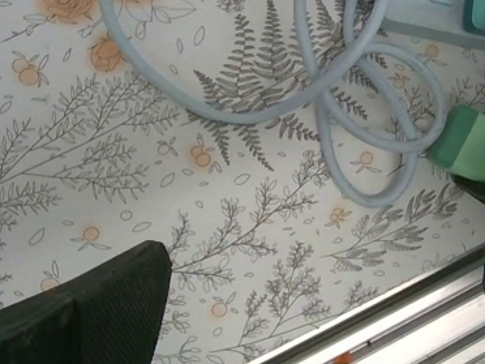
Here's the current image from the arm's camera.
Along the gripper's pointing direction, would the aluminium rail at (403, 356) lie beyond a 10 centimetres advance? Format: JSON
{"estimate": false}
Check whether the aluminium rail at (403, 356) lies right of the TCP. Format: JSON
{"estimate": true}
